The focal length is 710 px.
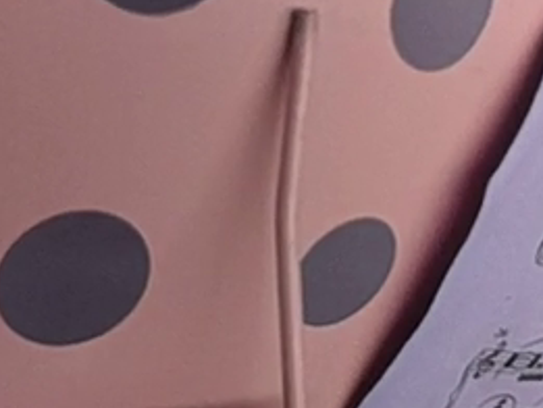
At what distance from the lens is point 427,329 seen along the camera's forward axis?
0.123 meters

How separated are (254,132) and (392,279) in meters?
0.040

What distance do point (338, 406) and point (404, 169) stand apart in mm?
47

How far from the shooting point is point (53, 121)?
7.4 cm

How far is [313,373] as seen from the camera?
116 millimetres

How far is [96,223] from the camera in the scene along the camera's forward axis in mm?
83

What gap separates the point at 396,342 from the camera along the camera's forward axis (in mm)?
123

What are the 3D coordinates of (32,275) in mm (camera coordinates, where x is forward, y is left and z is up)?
(82, 29, -9)

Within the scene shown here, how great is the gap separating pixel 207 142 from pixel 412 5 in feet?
0.109

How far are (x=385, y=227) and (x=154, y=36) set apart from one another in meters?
0.049

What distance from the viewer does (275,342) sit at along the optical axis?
107mm

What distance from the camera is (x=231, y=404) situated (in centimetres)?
10.9

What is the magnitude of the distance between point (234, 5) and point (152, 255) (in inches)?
1.29

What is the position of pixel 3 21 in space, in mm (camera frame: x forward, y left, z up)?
(67, 27, 18)

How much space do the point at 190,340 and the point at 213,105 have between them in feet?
0.114

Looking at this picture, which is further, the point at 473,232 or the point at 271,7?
the point at 473,232

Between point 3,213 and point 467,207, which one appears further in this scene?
point 467,207

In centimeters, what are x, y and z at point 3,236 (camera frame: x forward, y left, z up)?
(7.7, 3.1, -0.4)

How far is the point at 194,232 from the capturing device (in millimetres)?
91

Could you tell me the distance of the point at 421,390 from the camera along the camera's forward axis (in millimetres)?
130
